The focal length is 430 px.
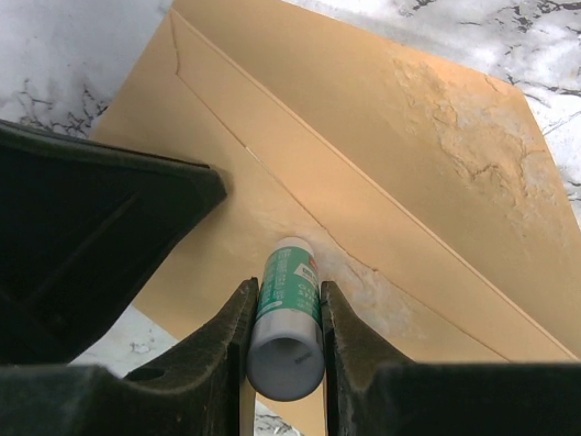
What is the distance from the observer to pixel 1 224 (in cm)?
11.0

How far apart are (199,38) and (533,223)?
0.469ft

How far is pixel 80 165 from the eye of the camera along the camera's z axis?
0.401ft

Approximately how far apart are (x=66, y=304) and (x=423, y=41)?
5.65 inches

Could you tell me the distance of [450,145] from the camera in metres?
0.157

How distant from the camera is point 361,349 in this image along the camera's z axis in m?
0.085

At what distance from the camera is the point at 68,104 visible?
17.7 cm

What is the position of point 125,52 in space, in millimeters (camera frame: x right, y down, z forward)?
(-62, -63, 168)

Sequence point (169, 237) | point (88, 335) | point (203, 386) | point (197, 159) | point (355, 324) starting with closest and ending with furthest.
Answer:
point (203, 386) < point (355, 324) < point (88, 335) < point (169, 237) < point (197, 159)

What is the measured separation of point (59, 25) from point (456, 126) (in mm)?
154

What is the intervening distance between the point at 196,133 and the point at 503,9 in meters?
0.118

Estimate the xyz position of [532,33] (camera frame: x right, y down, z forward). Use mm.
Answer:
(83, -63, 145)

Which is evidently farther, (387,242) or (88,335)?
(387,242)

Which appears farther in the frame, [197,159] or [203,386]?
[197,159]

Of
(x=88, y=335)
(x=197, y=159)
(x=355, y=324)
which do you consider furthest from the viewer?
(x=197, y=159)

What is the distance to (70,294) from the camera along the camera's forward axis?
126mm

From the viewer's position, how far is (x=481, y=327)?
172mm

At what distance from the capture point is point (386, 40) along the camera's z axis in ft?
0.500

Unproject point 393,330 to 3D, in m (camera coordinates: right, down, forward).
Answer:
(0.044, 0.047, 0.178)

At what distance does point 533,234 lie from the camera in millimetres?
160

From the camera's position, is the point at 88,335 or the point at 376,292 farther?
the point at 376,292

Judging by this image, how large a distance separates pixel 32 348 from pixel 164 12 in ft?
0.399

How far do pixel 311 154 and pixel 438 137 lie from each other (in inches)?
1.88
